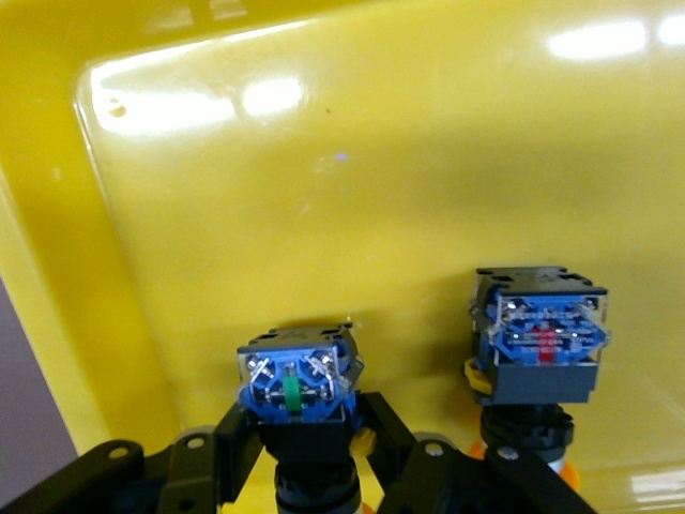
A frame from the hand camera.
Is the orange-capped button at (541, 343) or is the surface at (536, 246) the farther one from the camera?
=> The surface at (536, 246)
Roughly how far is the orange-capped button at (541, 343) from the yellow tray at (322, 193) in the actual scene?
=> 8.7 centimetres
What's the distance to the surface at (513, 31) from the camera position?
=> 13.0 centimetres
